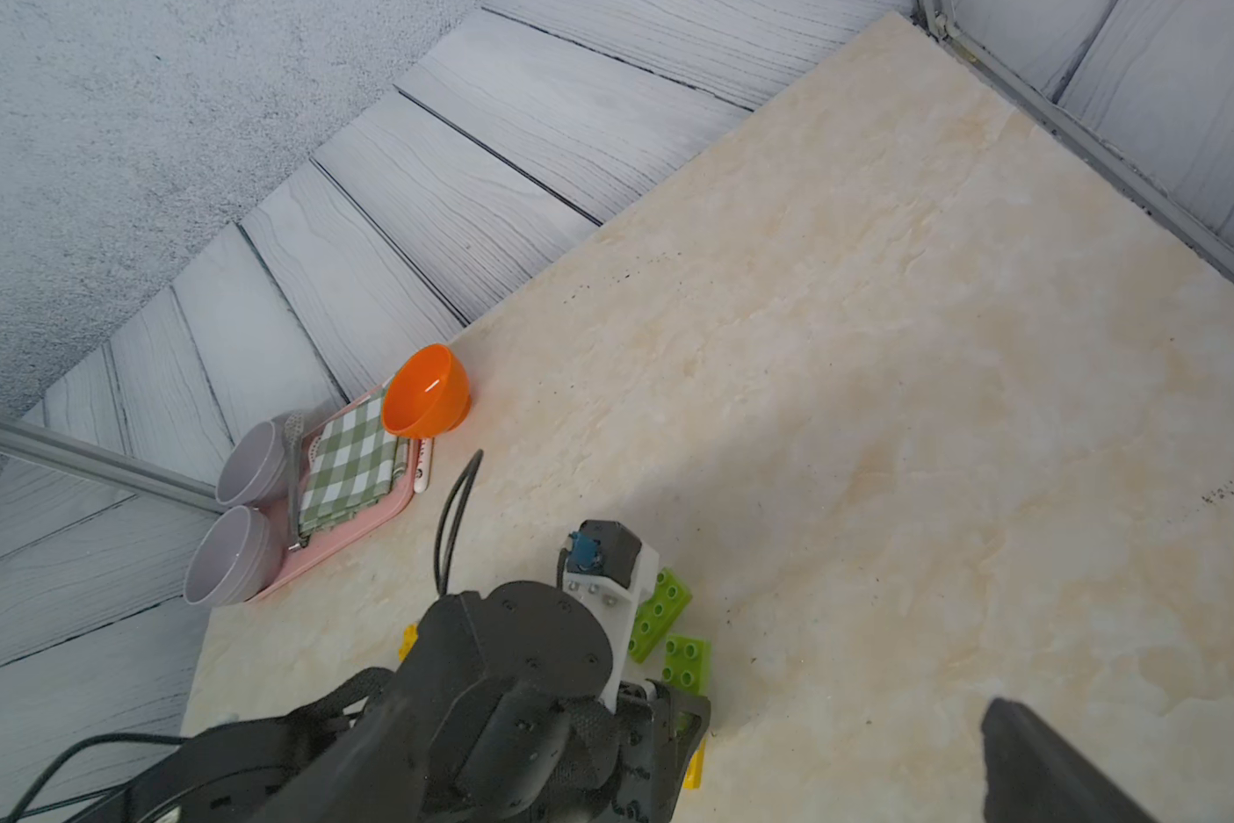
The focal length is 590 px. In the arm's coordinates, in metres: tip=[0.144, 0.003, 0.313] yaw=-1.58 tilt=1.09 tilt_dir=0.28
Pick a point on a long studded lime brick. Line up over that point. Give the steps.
Long studded lime brick: at (653, 623)
Going straight down, the gripper lands at: (972, 761)
Gap right in the image: about -0.207 m
Gap up in the image: about 0.083 m
Image right, in the arm's axes = (cos(yaw), sin(yaw)) = (cos(-1.58), sin(-1.58)) = (-0.009, -1.000)
Image up, in the arm's axes = (-sin(yaw), cos(yaw)) = (1.000, -0.009)
Move = gap right * image right + gap up * image up = -0.207 * (-0.009, -1.000) + 0.083 * (1.000, -0.009) = (0.085, 0.206) m
Target = tip + move = (0.144, 0.003) + (0.085, 0.206) = (0.229, 0.209) m
Distance to move = sqrt(0.085^2 + 0.206^2) = 0.223 m
Lined up before the move (within 0.02 m)? 0.223 >= 0.02, so no
